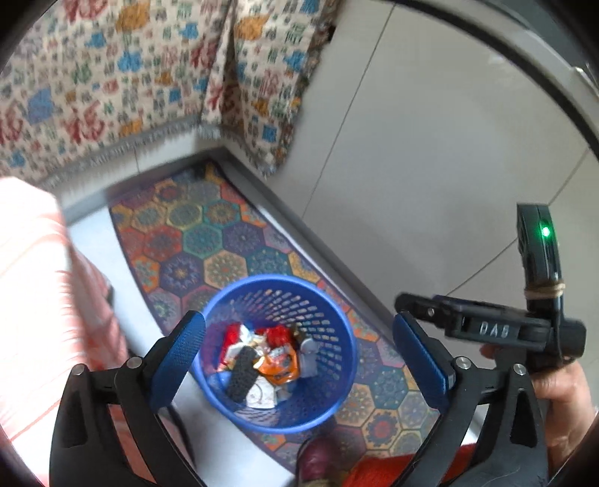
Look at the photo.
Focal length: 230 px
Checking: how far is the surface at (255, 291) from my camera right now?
Its depth is about 41.0 cm.

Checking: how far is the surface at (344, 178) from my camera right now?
Its depth is about 54.5 cm.

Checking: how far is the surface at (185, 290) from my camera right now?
Its depth is about 54.9 cm.

